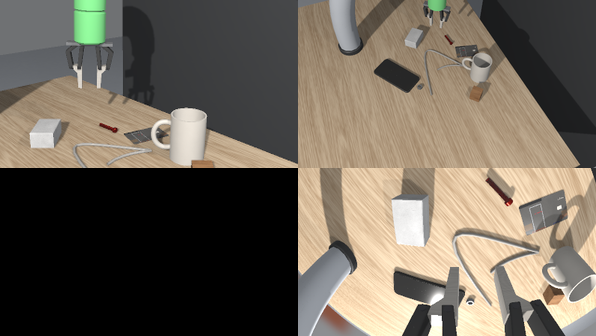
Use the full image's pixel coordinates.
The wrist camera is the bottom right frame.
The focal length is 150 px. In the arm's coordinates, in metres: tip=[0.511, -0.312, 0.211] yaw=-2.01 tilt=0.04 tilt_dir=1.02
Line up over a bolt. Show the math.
Bolt: at (499, 192)
Where the gripper would land: (473, 220)
Error right in the image ≈ 0.034 m
Error up in the image ≈ 0.046 m
Image right, in the arm's axes = (cos(yaw), sin(yaw)) = (cos(-2.01), sin(-2.01)) = (-0.425, -0.905)
Image up, in the arm's axes = (-sin(yaw), cos(yaw)) = (0.905, -0.425)
Move = error right · image right + error up · image up = 0.034 · (-0.425, -0.905) + 0.046 · (0.905, -0.425) = (0.027, -0.050) m
Goal = tip + move = (0.511, -0.312) + (0.027, -0.050) = (0.538, -0.362) m
Length of the move = √(0.027² + (-0.050)²) = 0.057 m
Lined up to begin with (within 0.02 m)? 0.057 ≥ 0.02, so no
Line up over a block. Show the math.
Block: at (411, 219)
Where the gripper would land: (473, 220)
Error right in the image ≈ -0.086 m
Error up in the image ≈ 0.014 m
Image right, in the arm's axes = (cos(yaw), sin(yaw)) = (cos(-2.01), sin(-2.01)) = (-0.425, -0.905)
Image up, in the arm's axes = (-sin(yaw), cos(yaw)) = (0.905, -0.425)
Move = error right · image right + error up · image up = -0.086 · (-0.425, -0.905) + 0.014 · (0.905, -0.425) = (0.049, 0.072) m
Goal = tip + move = (0.511, -0.312) + (0.049, 0.072) = (0.560, -0.240) m
Length of the move = √(0.049² + 0.072²) = 0.087 m
Lined up to begin with (within 0.02 m)? 0.087 ≥ 0.02, so no
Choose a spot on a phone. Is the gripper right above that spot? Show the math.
Phone: at (420, 289)
Where the gripper would land: (473, 220)
Error right in the image ≈ -0.109 m
Error up in the image ≈ -0.154 m
Image right, in the arm's axes = (cos(yaw), sin(yaw)) = (cos(-2.01), sin(-2.01)) = (-0.425, -0.905)
Image up, in the arm's axes = (-sin(yaw), cos(yaw)) = (0.905, -0.425)
Move = error right · image right + error up · image up = -0.109 · (-0.425, -0.905) + (-0.154) · (0.905, -0.425) = (-0.093, 0.164) m
Goal = tip + move = (0.511, -0.312) + (-0.093, 0.164) = (0.418, -0.148) m
Length of the move = √((-0.093)² + 0.164²) = 0.189 m
Lined up (within 0.02 m)? 0.189 ≥ 0.02, so no
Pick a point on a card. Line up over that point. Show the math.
Card: at (543, 212)
Where the gripper would land: (473, 220)
Error right in the image ≈ 0.114 m
Error up in the image ≈ 0.017 m
Image right, in the arm's axes = (cos(yaw), sin(yaw)) = (cos(-2.01), sin(-2.01)) = (-0.425, -0.905)
Image up, in the arm's axes = (-sin(yaw), cos(yaw)) = (0.905, -0.425)
Move = error right · image right + error up · image up = 0.114 · (-0.425, -0.905) + 0.017 · (0.905, -0.425) = (-0.033, -0.110) m
Goal = tip + move = (0.511, -0.312) + (-0.033, -0.110) = (0.478, -0.422) m
Length of the move = √((-0.033)² + (-0.110)²) = 0.115 m
Lined up to begin with (within 0.02 m)? 0.115 ≥ 0.02, so no
